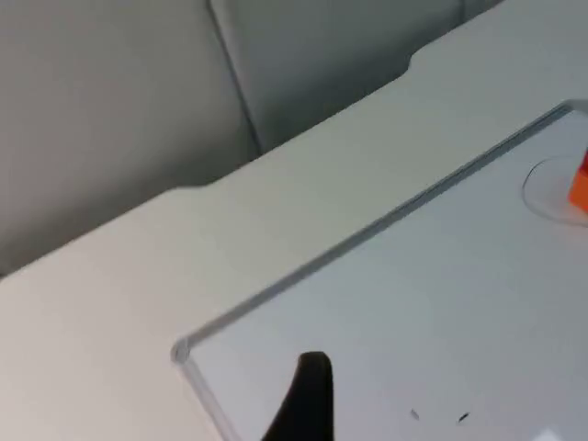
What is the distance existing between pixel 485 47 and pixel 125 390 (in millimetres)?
687

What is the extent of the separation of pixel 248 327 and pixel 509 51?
0.566 meters

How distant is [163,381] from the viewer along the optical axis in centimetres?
57.3

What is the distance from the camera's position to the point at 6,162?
63.2cm

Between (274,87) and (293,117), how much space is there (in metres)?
0.071

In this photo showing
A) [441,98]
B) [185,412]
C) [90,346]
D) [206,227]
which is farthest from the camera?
[441,98]

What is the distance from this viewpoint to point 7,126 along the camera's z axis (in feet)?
1.981

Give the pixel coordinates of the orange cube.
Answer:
(581, 190)

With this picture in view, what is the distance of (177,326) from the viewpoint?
0.614 m

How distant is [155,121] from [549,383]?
1.710 ft

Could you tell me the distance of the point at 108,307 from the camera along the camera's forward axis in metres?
0.645

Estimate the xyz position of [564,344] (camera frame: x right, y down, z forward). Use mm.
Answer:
(249, 106, 529)

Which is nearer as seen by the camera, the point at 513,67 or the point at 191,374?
the point at 191,374

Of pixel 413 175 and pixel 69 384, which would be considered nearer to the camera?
pixel 69 384

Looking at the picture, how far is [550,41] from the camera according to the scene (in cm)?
83.2

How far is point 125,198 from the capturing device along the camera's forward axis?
0.760 meters

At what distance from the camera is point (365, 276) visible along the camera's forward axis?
2.011 feet

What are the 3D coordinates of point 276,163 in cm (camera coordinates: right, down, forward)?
(-2.9, -9.0, 75.8)
